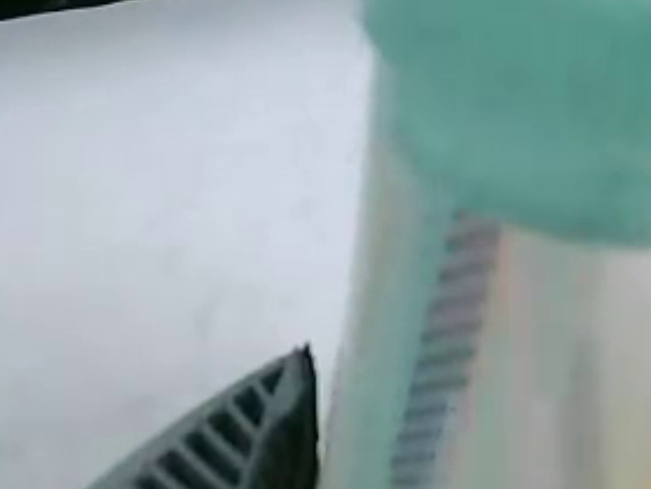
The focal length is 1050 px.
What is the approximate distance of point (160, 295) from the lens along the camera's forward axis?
345 mm

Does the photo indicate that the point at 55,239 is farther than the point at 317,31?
No

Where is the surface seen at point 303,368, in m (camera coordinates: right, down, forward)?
(-0.003, 0.016, 0.137)

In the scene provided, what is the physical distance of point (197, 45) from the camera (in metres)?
0.460

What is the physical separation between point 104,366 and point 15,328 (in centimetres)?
3.4

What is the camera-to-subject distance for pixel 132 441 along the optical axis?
30.3 centimetres

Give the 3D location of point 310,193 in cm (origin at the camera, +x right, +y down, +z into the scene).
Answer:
(-0.6, -1.9, 38.3)

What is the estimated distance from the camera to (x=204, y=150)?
1.324 ft

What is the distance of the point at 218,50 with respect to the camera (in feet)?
1.497

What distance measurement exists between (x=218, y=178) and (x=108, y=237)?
0.154 feet

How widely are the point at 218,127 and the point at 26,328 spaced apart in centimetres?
11.7

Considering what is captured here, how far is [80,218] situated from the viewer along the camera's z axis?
37.5cm

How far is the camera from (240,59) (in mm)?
451

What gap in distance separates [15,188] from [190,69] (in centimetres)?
9.6

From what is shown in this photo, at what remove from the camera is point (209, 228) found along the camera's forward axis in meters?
0.369

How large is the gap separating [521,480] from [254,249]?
0.892 feet

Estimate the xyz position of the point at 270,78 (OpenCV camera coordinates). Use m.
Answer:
(-0.023, -0.070, 0.440)

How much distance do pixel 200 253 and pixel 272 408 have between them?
0.782 feet

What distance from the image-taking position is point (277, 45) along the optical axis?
0.459 metres
